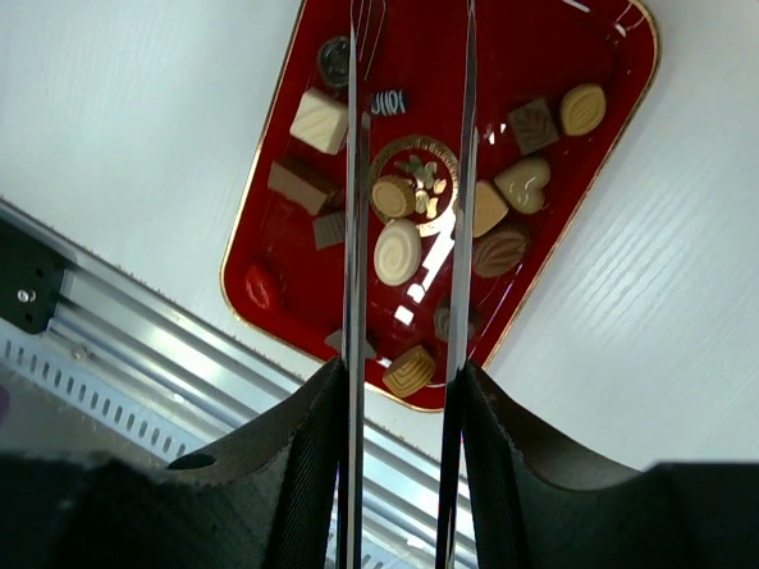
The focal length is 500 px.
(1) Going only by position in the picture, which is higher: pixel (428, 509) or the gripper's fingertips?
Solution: In the picture, the gripper's fingertips appear higher than pixel (428, 509).
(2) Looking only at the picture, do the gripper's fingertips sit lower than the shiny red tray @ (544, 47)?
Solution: Yes.
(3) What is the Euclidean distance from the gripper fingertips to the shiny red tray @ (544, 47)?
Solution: The shiny red tray @ (544, 47) lies roughly 18.2 centimetres from the fingertips.
